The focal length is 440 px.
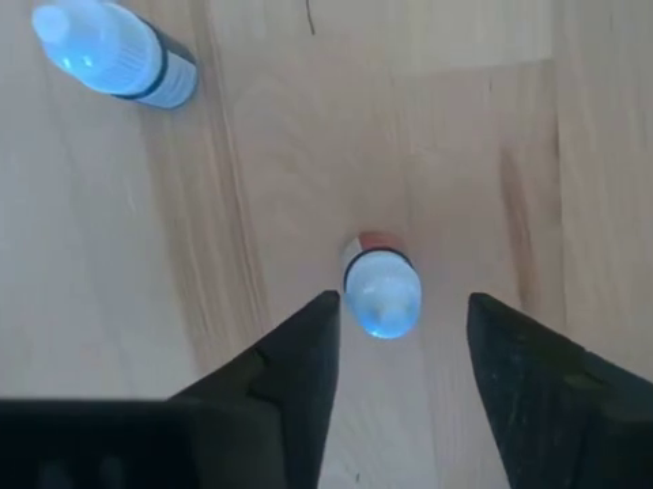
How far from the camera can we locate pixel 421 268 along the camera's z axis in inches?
5.02

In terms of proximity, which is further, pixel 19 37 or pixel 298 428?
pixel 19 37

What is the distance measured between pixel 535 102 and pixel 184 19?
0.097 metres

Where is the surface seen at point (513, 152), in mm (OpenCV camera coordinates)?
(53, -26, 121)

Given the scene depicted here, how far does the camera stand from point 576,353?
69mm

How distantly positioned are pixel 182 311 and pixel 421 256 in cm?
7.2

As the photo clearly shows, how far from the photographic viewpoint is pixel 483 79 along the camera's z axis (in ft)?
0.386

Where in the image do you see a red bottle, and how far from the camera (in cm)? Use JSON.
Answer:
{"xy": [382, 285], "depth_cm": 9.3}

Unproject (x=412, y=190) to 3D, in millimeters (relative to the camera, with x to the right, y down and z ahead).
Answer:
(25, -15, 124)

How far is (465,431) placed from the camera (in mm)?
137

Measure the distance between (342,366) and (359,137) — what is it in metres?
0.068

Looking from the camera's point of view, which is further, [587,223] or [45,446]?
[587,223]

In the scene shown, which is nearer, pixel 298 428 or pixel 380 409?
pixel 298 428

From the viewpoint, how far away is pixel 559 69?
0.382 ft

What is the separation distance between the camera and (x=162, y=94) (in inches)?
4.22

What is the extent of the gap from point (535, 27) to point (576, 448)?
0.106 meters

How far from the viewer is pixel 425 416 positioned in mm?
136

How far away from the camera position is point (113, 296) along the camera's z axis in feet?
0.434
